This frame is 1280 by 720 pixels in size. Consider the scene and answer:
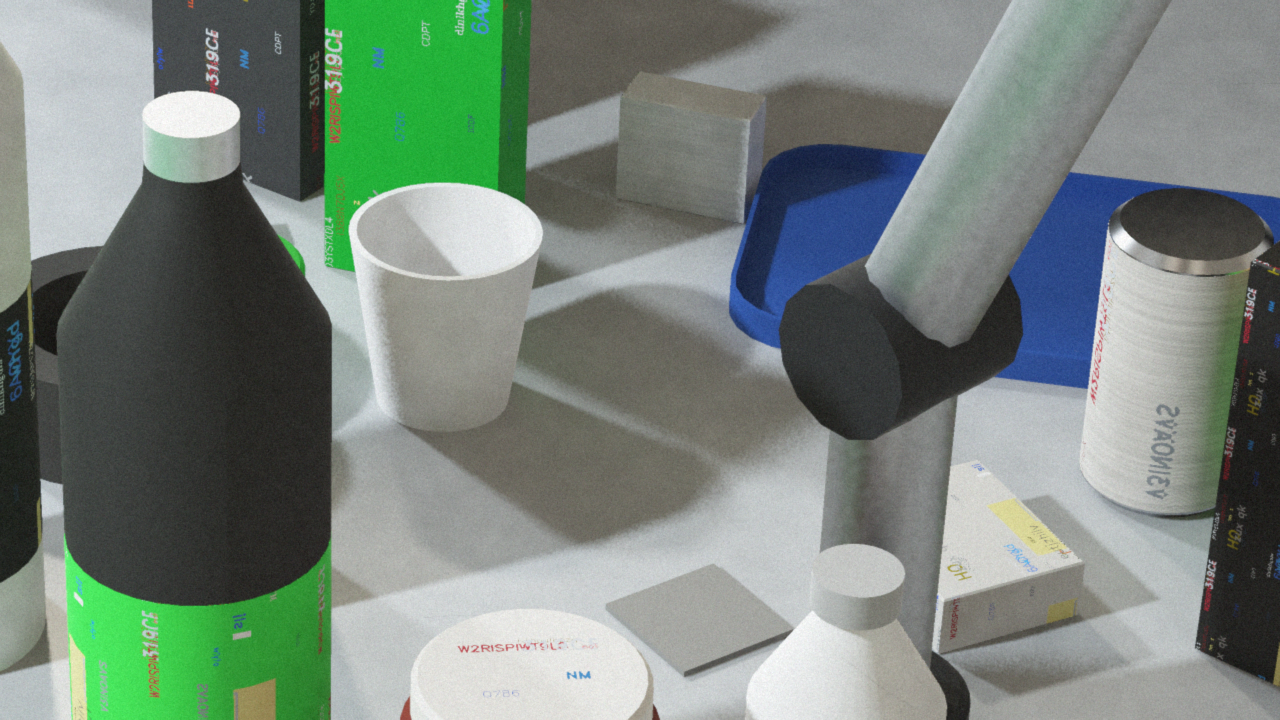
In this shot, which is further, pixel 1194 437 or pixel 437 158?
pixel 437 158

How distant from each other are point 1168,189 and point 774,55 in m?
0.387

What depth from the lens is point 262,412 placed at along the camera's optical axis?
125.2 cm

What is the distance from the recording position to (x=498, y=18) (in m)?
1.678

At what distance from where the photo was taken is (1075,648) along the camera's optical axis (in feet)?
5.083

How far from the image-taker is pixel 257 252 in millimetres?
1250

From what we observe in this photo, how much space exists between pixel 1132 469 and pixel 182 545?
0.490 metres

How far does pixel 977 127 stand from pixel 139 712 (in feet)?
1.097

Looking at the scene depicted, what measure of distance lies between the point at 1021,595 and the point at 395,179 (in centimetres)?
35.9

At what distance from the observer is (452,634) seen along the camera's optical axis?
1.285 meters

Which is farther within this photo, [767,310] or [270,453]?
[767,310]

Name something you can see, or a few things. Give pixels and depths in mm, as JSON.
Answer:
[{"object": "cup", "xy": [444, 299], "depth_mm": 1614}, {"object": "bottle", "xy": [196, 448], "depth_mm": 1251}]

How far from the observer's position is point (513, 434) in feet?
5.449

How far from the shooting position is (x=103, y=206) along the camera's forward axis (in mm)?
1806

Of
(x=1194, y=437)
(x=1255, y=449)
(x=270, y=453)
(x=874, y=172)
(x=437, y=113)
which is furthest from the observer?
(x=874, y=172)

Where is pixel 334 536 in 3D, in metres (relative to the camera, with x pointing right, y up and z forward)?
(-0.122, -0.071, 1.592)

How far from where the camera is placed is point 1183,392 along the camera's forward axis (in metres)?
1.593

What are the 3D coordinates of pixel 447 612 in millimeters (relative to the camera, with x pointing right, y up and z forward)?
(-75, -98, 1551)
